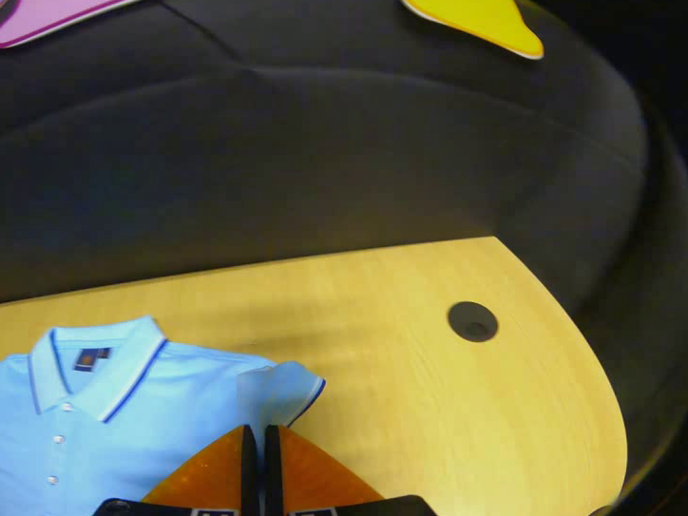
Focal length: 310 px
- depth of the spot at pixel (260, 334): 9.2in
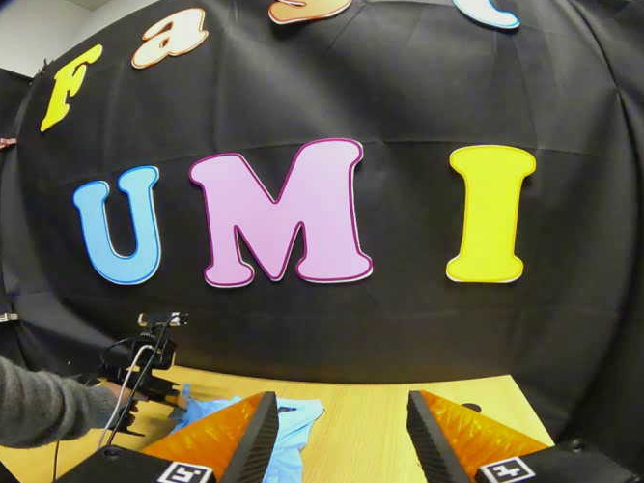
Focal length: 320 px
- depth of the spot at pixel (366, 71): 20.6in
